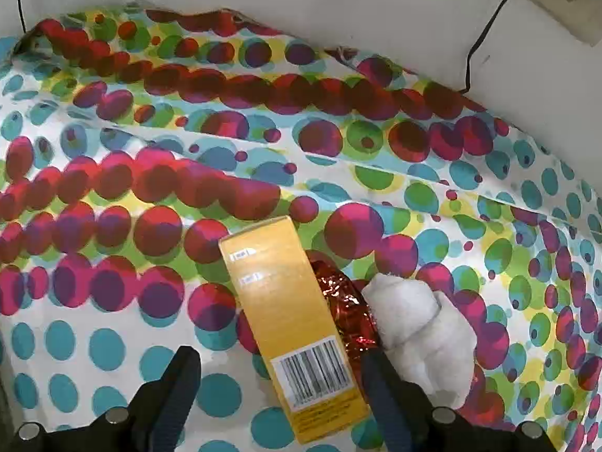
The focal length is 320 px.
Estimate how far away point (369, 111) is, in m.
0.189
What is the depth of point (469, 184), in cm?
18.5
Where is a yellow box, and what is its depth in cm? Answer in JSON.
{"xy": [280, 297], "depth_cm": 11.8}
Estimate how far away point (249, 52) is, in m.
0.190
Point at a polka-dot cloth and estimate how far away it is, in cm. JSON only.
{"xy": [89, 169], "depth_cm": 17.6}
